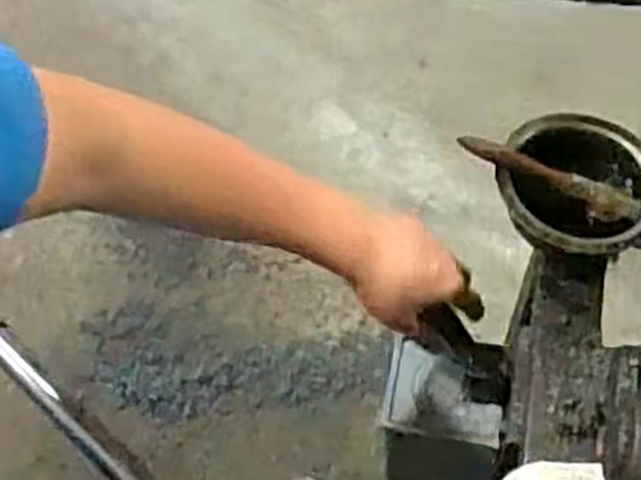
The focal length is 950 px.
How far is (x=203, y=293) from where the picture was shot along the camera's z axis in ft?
5.218

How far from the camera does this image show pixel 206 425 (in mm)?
1450

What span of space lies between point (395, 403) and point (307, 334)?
79.7 cm

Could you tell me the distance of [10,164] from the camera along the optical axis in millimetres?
381

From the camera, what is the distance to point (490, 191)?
5.702ft

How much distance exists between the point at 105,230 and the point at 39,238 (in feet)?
0.360

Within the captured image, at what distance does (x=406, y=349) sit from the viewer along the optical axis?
29.73 inches

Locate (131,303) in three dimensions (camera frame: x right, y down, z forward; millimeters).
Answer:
(-307, 103, 1577)

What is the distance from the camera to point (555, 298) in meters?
0.734

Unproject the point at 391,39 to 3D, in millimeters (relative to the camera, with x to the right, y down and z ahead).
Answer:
(150, -428, 2004)

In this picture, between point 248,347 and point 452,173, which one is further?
point 452,173

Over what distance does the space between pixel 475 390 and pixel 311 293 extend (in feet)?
2.886

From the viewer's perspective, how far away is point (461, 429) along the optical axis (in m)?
0.729

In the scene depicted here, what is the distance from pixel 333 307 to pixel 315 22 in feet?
2.288

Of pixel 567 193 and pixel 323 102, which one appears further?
pixel 323 102

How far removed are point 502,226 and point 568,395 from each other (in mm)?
1053

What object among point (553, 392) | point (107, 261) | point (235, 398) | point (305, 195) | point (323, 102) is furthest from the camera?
point (323, 102)

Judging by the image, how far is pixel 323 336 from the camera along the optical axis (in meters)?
1.541

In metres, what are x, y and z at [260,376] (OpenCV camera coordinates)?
(-0.093, 0.212, 1.486)

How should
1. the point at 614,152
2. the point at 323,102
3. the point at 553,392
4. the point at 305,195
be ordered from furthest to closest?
the point at 323,102 → the point at 614,152 → the point at 553,392 → the point at 305,195

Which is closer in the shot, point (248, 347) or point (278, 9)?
point (248, 347)

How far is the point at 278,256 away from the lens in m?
1.643

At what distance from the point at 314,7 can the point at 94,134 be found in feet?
5.237
